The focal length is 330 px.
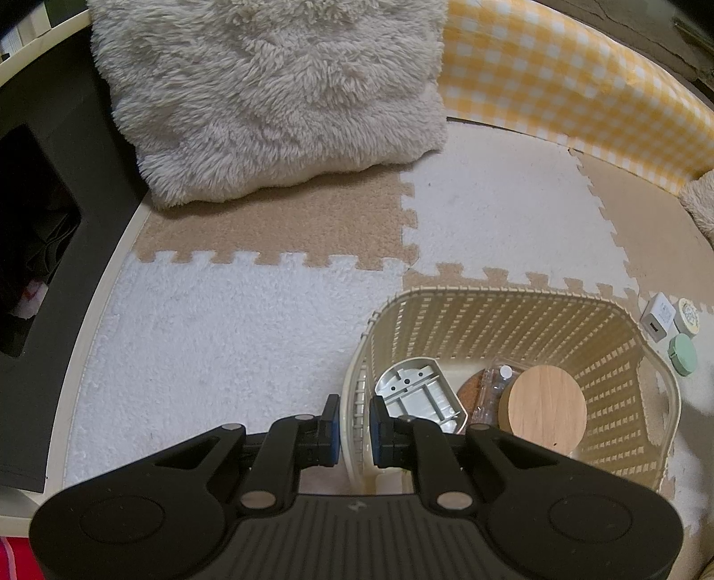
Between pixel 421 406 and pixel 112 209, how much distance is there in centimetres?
37.9

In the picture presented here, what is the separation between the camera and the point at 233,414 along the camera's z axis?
0.23 metres

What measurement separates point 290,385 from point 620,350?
0.812 feet

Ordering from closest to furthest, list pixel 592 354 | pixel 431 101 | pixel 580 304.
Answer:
pixel 580 304
pixel 592 354
pixel 431 101

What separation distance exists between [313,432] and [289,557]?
67 millimetres

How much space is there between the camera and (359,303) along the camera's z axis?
27.8 centimetres

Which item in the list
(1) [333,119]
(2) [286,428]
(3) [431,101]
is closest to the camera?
(2) [286,428]

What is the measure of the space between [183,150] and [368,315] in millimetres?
237

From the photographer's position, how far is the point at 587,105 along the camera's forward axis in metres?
0.33

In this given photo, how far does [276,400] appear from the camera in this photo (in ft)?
0.79

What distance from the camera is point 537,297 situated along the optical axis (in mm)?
177

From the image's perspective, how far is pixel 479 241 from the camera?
12.34 inches

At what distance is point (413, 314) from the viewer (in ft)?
0.62

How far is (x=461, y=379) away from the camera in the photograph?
0.799ft

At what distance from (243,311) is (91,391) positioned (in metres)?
0.17

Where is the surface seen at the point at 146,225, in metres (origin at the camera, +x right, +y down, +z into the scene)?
(-0.245, -0.117, 0.322)

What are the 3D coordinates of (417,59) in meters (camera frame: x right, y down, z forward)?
(0.060, -0.257, 0.242)

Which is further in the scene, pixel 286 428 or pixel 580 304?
pixel 580 304

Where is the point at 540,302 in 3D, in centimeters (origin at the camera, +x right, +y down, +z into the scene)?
(11.3, -1.3, 18.1)

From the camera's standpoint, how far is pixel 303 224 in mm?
318

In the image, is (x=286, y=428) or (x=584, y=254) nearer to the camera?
(x=286, y=428)

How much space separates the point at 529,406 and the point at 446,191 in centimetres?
25.5

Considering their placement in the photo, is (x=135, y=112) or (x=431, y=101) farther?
(x=431, y=101)
